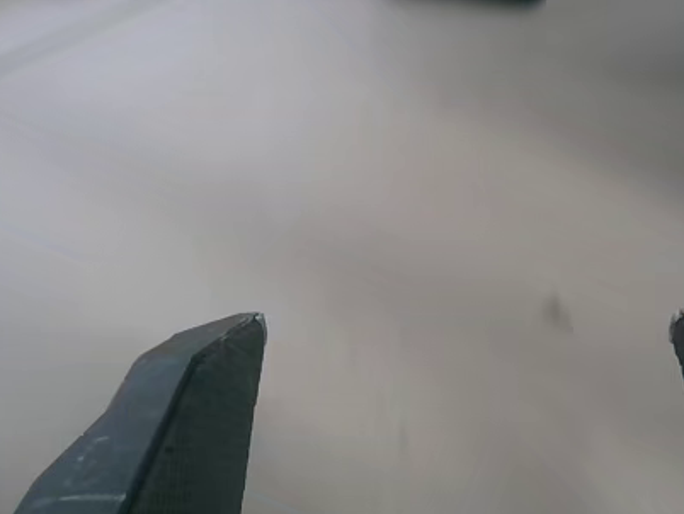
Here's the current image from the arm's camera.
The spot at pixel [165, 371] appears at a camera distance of 7 centimetres.
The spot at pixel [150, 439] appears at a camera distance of 6 centimetres.
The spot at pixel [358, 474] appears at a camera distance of 12 centimetres.
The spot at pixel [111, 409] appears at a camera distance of 7 centimetres.
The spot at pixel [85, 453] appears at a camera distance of 6 centimetres.
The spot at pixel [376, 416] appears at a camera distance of 13 centimetres.
